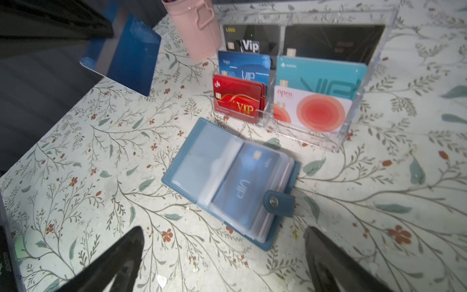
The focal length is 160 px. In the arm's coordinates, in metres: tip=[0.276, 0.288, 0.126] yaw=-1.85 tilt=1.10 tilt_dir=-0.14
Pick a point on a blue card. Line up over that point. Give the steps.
Blue card: pixel (240, 65)
Where the gripper would land: (250, 249)
Error right in the picture: about 0.018 m, ignoring height (the point only appears left of the landing spot because of the viewpoint)
Error up in the picture: about 0.211 m
Picture right, in the arm's axes = (cos(yaw), sin(yaw)) = (cos(-1.85), sin(-1.85)) = (-0.276, -0.961)
Picture up, in the arm's axes = (-sin(yaw), cos(yaw)) = (0.961, -0.276)
Move = error right * picture right + error up * picture up = 0.018 * (-0.276, -0.961) + 0.211 * (0.961, -0.276) = (0.198, -0.076) m
Target = tip + move = (0.276, 0.288) + (0.198, -0.076) = (0.474, 0.212) m
Length of the move = sqrt(0.198^2 + (-0.076)^2) = 0.212 m
Lined up before the move (within 0.02 m)? 0.212 >= 0.02, so no
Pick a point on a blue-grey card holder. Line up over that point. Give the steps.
Blue-grey card holder: pixel (211, 143)
Where the gripper would land: (250, 249)
Error right in the picture: about -0.038 m
Error up in the picture: about 0.119 m
Picture right, in the arm's axes = (cos(yaw), sin(yaw)) = (cos(-1.85), sin(-1.85)) = (-0.276, -0.961)
Picture up, in the arm's axes = (-sin(yaw), cos(yaw)) = (0.961, -0.276)
Move = error right * picture right + error up * picture up = -0.038 * (-0.276, -0.961) + 0.119 * (0.961, -0.276) = (0.125, 0.004) m
Target = tip + move = (0.276, 0.288) + (0.125, 0.004) = (0.401, 0.292) m
Length of the move = sqrt(0.125^2 + 0.004^2) = 0.125 m
Lined up before the move (within 0.02 m)? 0.125 >= 0.02, so no
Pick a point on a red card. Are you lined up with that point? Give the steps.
Red card: pixel (239, 96)
Where the gripper would land: (250, 249)
Error right in the picture: about 0.007 m, ignoring height (the point only appears left of the landing spot because of the viewpoint)
Error up in the picture: about 0.185 m
Picture right, in the arm's axes = (cos(yaw), sin(yaw)) = (cos(-1.85), sin(-1.85)) = (-0.276, -0.961)
Picture up, in the arm's axes = (-sin(yaw), cos(yaw)) = (0.961, -0.276)
Move = error right * picture right + error up * picture up = 0.007 * (-0.276, -0.961) + 0.185 * (0.961, -0.276) = (0.176, -0.058) m
Target = tip + move = (0.276, 0.288) + (0.176, -0.058) = (0.452, 0.230) m
Length of the move = sqrt(0.176^2 + (-0.058)^2) = 0.185 m
Lined up (within 0.02 m)? 0.185 >= 0.02, so no
